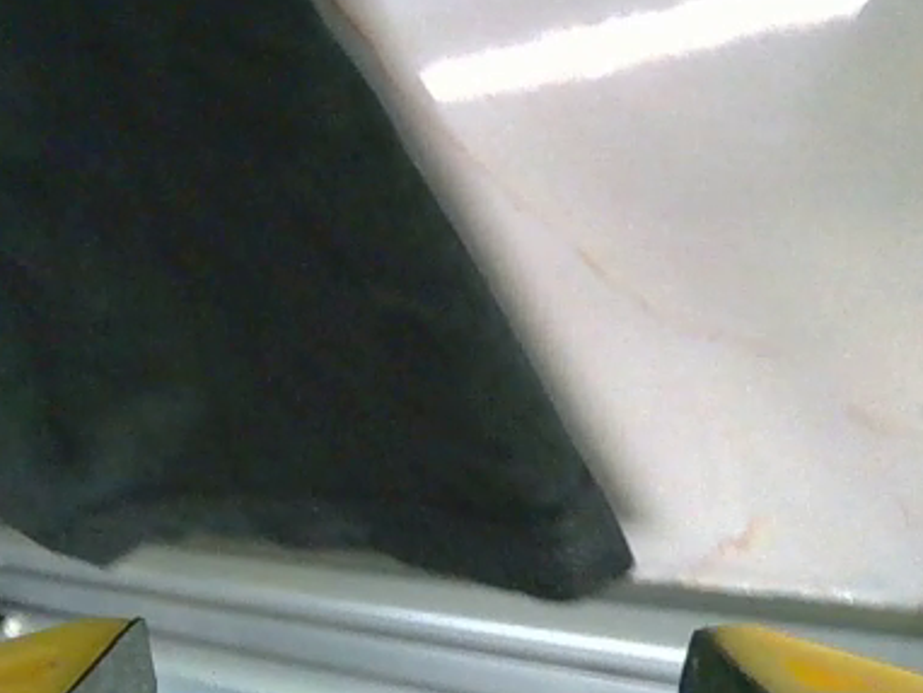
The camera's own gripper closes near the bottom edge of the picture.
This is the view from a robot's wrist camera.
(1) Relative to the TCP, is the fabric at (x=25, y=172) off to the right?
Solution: no
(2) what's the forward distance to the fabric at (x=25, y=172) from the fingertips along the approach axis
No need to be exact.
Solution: roughly 8 centimetres
